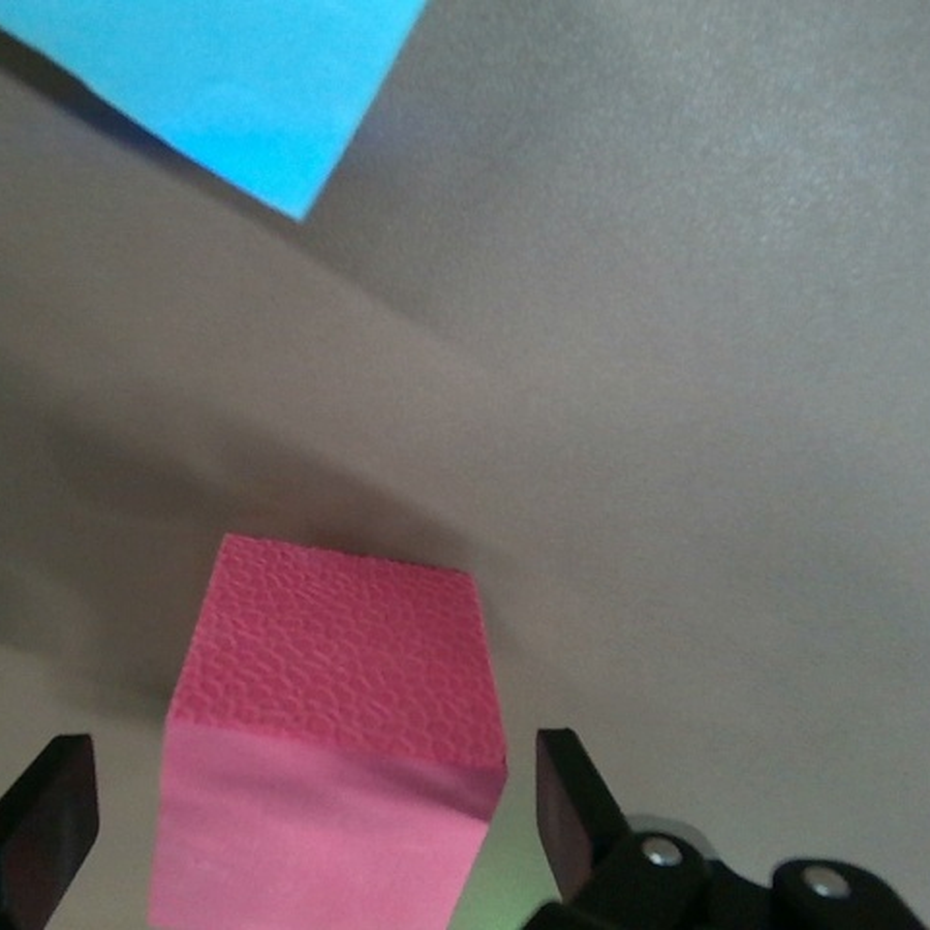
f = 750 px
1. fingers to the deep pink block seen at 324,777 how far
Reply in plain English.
The deep pink block seen at 324,777 is located 3.9 centimetres from the end effector's fingertips.
